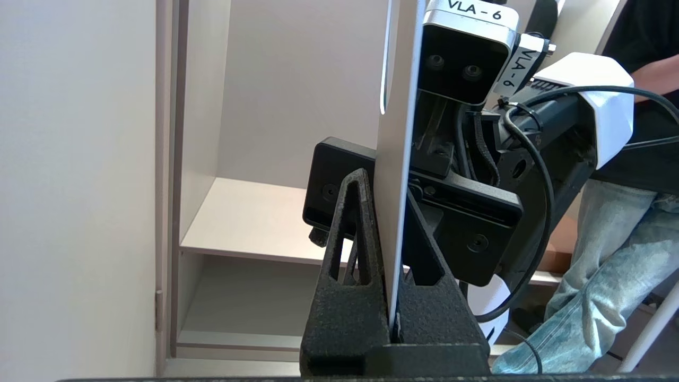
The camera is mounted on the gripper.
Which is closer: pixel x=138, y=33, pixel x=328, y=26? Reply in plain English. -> That would be pixel x=138, y=33.
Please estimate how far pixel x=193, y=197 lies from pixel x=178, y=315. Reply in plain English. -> approx 33.7 centimeters
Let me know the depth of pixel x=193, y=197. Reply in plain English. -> I'd say 94.5 centimeters.
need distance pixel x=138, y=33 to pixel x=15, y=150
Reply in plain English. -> I'd say 30.8 centimeters.
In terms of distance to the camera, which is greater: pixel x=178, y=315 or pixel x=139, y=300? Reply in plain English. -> pixel x=178, y=315
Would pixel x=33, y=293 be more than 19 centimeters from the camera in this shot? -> Yes.
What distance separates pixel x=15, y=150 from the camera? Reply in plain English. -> Approximately 31.2 centimeters.
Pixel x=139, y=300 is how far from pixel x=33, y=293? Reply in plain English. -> It's about 39.8 centimeters.
